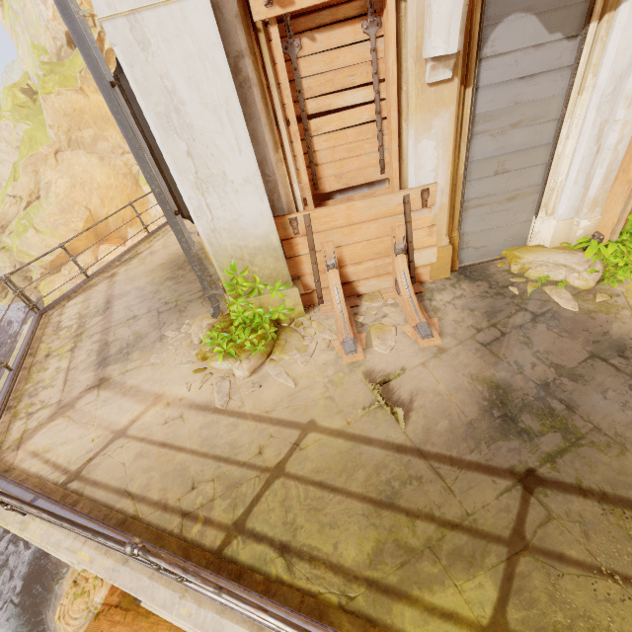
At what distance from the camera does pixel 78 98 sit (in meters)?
19.9

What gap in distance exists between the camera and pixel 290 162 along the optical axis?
4.05 meters

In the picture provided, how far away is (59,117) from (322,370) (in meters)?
26.7

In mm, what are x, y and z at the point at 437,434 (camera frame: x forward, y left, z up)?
(3303, -1275, -1233)

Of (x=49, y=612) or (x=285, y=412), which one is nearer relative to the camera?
(x=285, y=412)

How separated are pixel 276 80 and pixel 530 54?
9.61ft

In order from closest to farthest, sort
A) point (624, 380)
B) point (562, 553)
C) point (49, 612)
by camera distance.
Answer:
point (562, 553), point (624, 380), point (49, 612)

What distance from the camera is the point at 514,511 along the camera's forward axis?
2.68 m

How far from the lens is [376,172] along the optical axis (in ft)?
14.0

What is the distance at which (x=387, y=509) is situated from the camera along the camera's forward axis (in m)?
2.88

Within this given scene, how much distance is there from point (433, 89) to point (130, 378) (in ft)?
18.4

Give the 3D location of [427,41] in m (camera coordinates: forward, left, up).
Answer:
(3.21, -1.13, 2.78)

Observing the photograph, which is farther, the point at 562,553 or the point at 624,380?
the point at 624,380

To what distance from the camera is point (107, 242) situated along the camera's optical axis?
85.8 ft

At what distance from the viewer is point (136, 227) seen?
26.9 meters

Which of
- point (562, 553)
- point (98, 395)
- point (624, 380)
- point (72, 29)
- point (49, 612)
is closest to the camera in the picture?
point (562, 553)

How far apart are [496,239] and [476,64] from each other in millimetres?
2480

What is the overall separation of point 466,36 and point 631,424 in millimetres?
4293

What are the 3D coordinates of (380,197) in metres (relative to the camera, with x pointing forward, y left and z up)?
(4.26, -0.87, 1.60)

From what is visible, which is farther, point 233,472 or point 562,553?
point 233,472

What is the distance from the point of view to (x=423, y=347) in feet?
13.8

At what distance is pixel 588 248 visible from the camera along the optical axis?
4684 mm

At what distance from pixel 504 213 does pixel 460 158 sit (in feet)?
4.14
